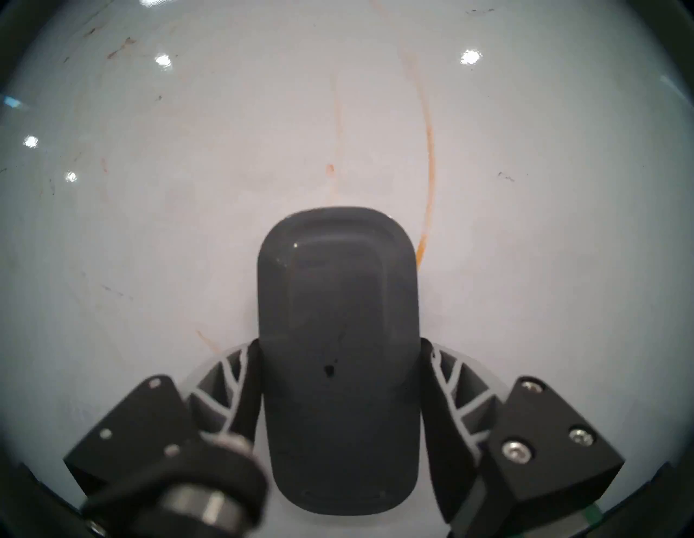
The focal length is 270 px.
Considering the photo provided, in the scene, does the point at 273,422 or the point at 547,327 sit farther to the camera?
the point at 547,327

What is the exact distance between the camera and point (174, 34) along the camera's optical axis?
0.360 ft

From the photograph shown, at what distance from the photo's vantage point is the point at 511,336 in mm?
123

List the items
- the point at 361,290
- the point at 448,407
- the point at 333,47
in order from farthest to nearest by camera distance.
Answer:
1. the point at 333,47
2. the point at 361,290
3. the point at 448,407

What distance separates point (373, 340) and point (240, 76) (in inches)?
5.22

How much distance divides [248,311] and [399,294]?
0.228 ft

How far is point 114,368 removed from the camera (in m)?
0.117

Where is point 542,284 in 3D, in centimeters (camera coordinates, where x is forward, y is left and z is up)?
(12.2, -9.9, -0.9)

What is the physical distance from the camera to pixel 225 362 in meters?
0.083

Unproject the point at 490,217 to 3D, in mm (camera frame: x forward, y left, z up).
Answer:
(120, -69, 24)

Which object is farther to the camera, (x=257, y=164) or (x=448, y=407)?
(x=257, y=164)

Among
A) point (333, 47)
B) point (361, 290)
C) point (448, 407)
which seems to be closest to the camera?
point (448, 407)

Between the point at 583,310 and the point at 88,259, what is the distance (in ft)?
0.862

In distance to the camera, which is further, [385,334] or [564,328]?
[564,328]

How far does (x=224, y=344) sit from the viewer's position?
11.9cm

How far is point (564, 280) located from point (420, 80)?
0.405 feet

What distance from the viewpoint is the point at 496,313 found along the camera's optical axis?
12.2 cm

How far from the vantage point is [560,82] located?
11.8 cm

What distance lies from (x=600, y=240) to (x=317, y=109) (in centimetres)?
16.4

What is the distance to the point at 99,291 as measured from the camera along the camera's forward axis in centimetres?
11.5

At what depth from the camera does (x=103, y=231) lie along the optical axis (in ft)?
0.372

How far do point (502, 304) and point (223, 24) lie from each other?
20.1cm

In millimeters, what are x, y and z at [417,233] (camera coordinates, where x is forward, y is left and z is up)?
(120, -33, 15)
